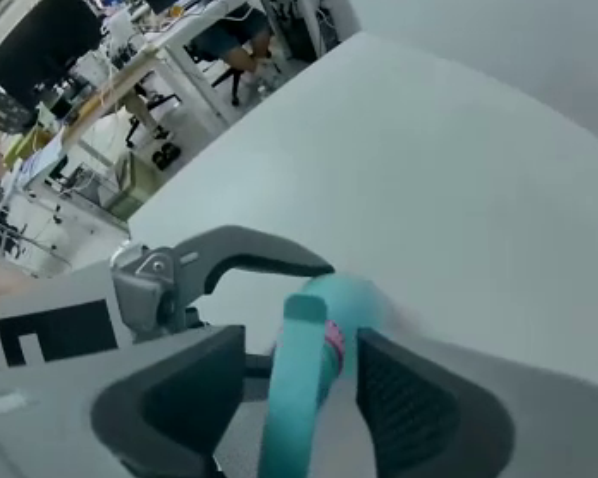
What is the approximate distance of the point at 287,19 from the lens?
126.3cm

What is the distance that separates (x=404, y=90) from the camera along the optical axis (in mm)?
332

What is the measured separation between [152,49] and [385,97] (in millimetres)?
1143

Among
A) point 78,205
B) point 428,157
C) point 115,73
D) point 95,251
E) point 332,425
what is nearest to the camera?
point 332,425

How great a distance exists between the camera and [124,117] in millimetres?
2281

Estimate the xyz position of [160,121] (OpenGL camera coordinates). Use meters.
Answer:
(-1.229, 1.002, -1.972)

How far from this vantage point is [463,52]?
82.1 centimetres

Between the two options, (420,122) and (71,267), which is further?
(71,267)

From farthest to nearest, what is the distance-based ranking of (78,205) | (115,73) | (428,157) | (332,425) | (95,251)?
(95,251) > (78,205) > (115,73) > (428,157) > (332,425)

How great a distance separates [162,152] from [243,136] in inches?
63.32

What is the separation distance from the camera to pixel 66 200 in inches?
43.30

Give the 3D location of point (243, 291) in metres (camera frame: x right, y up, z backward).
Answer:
(-0.067, -0.064, -0.312)

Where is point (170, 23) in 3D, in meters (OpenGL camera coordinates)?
(-0.640, 1.031, -0.929)

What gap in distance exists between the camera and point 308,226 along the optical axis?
12.26 inches

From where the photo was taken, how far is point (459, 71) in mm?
311

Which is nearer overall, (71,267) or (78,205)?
(78,205)

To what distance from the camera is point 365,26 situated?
111.9 centimetres

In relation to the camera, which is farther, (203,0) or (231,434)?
(203,0)

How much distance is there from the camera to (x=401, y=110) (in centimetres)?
32.2

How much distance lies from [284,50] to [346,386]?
202.6 centimetres

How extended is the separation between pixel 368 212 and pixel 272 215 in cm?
12.1

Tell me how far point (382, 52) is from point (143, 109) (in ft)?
6.601
